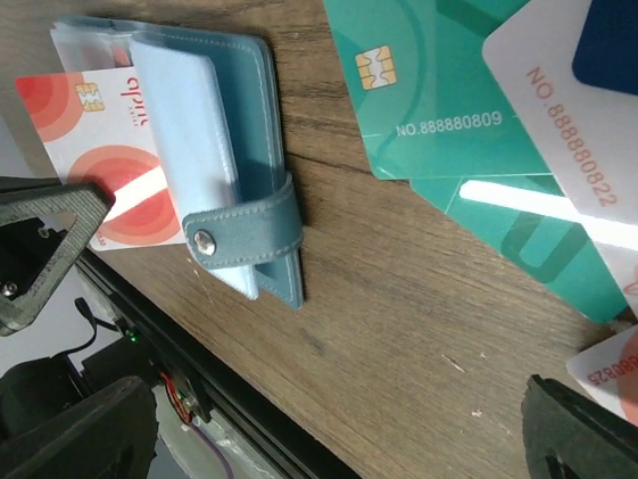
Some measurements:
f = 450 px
**Question:** In this photo, does the surface at (164,414) lie less than 10 inches from the point the shot was taken from? Reply YES or NO.
**Answer:** NO

**Question:** Which is closer to where the photo was taken from, the surface at (158,162) or the surface at (185,158)?
**Answer:** the surface at (185,158)

**Question:** Report the point-to-point distance between the surface at (164,414) and the surface at (367,341). I need it in inches.
**Answer:** 24.6 inches

**Question:** Quick one: depth of the surface at (367,341), in inches?
**Answer:** 6.4 inches

